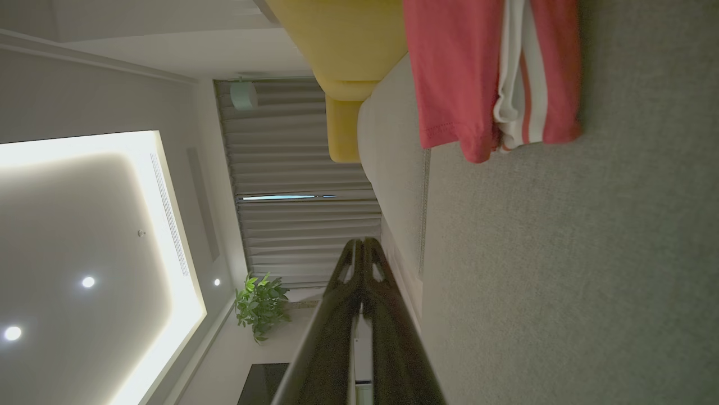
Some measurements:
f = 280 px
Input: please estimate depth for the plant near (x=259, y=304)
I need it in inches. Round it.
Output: 132in.
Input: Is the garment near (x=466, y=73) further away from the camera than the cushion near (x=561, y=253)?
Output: Yes.
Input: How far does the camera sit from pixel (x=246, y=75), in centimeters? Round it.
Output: Pixel (x=246, y=75) sits about 309cm away.
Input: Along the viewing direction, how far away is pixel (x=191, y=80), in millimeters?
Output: The depth is 3132mm.
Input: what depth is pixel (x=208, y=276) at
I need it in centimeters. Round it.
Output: I'd estimate 357cm.
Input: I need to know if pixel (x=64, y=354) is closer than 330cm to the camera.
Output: Yes.
